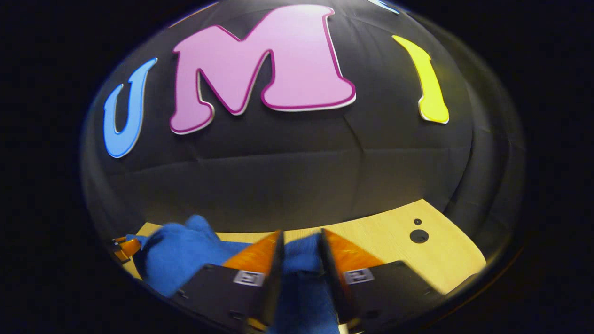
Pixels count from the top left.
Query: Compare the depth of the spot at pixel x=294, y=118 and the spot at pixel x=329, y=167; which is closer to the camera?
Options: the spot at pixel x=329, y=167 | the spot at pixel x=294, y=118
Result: the spot at pixel x=294, y=118
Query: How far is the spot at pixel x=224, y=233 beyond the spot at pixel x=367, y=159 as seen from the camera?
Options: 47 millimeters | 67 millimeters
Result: 67 millimeters
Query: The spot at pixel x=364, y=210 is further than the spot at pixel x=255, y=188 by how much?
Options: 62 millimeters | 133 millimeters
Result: 62 millimeters
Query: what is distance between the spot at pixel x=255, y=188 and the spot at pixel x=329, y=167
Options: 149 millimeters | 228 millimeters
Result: 149 millimeters
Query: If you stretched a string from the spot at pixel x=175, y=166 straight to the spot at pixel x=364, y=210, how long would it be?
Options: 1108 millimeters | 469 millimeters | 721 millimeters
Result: 469 millimeters
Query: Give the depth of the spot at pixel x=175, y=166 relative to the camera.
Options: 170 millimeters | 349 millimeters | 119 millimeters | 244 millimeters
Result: 244 millimeters
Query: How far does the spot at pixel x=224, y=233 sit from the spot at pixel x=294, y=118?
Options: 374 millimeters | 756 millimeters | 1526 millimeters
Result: 374 millimeters
